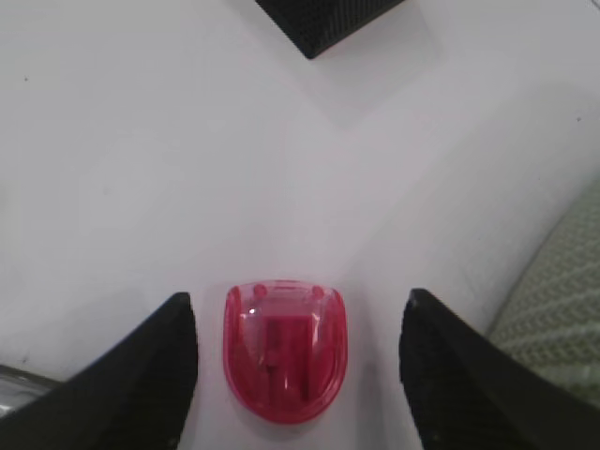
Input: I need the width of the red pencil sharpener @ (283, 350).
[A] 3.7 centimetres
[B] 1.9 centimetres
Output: A
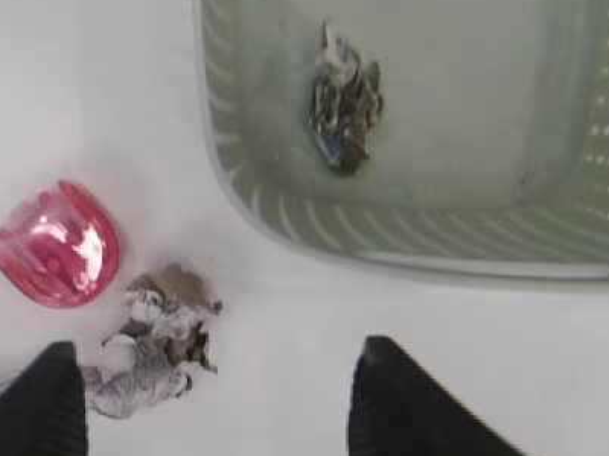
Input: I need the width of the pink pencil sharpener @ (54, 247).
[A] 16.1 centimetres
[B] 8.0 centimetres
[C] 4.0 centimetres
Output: C
